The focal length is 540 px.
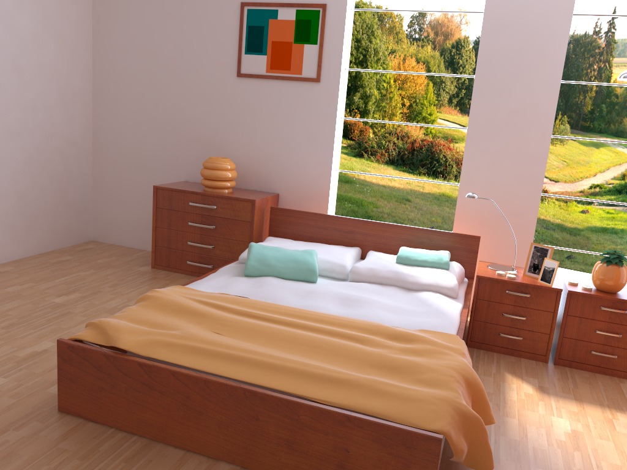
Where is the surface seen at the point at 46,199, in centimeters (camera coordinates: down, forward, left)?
(-27, 414, 204)

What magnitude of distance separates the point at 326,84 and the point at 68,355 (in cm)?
253

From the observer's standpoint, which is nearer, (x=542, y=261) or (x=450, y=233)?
(x=542, y=261)

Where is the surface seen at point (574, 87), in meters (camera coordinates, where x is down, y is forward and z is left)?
(-1.37, 5.07, -2.44)

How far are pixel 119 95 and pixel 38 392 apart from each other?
280cm

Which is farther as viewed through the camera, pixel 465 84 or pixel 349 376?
pixel 465 84

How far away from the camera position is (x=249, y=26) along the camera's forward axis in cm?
390

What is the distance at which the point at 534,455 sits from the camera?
6.84ft

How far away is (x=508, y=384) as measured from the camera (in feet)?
8.74

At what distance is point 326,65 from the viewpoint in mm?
3769

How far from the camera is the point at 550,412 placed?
2425 mm

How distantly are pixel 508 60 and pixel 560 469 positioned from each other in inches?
95.2

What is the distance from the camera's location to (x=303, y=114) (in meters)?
3.88

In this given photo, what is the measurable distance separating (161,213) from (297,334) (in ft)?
6.96

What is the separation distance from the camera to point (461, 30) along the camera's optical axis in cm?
538

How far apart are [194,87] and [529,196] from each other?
2.53m

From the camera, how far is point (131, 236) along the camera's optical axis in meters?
4.55

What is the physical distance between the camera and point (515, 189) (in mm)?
3508

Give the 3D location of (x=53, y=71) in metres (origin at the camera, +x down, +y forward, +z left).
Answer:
(-1.21, 4.02, 1.93)

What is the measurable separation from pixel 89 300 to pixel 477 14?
4.40m

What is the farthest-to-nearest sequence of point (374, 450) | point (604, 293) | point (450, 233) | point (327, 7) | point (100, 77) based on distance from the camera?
point (100, 77) → point (327, 7) → point (450, 233) → point (604, 293) → point (374, 450)

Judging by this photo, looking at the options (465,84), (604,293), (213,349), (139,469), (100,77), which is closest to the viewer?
(139,469)

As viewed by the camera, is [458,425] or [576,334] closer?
[458,425]
